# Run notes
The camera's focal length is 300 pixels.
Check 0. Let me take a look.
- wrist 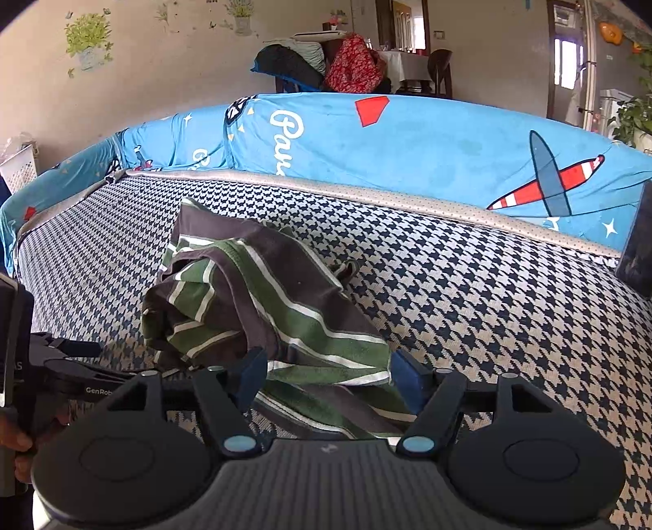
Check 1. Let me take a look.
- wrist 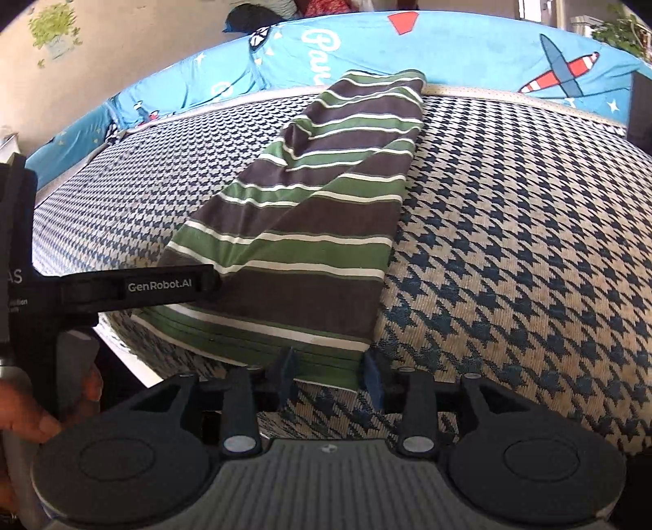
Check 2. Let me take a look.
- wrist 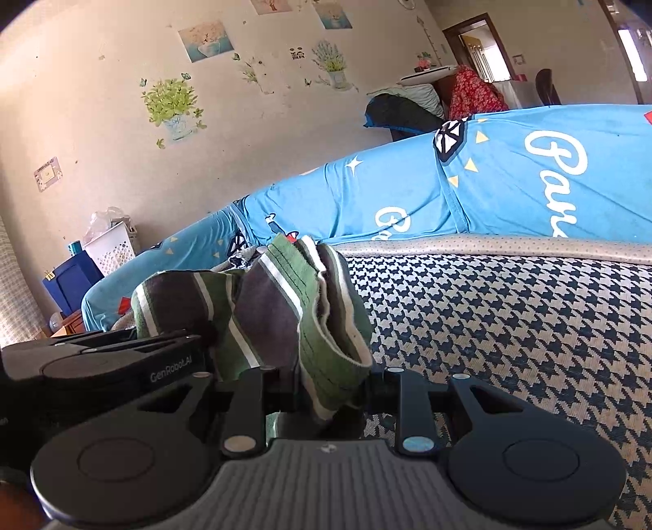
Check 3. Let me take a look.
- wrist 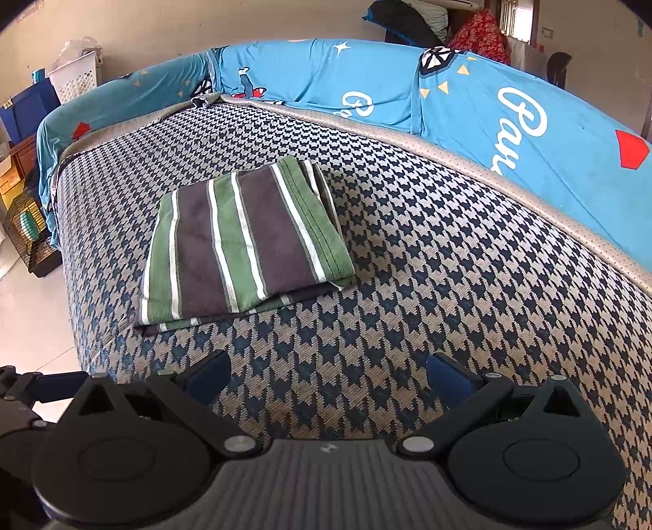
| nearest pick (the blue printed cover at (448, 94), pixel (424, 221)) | Pixel (424, 221) |
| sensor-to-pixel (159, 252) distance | 10.5 inches |
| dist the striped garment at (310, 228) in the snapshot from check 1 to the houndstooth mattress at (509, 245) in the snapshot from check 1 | 5.8 inches |
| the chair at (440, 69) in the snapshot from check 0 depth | 73.5 inches |
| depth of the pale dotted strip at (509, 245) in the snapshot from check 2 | 13.1 inches |
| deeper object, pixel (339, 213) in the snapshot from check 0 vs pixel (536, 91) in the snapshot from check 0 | Pixel (536, 91) in the snapshot from check 0 |
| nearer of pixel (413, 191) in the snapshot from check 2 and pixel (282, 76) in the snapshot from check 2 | Pixel (413, 191) in the snapshot from check 2 |
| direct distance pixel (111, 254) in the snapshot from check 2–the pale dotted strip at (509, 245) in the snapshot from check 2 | 53.5 inches |
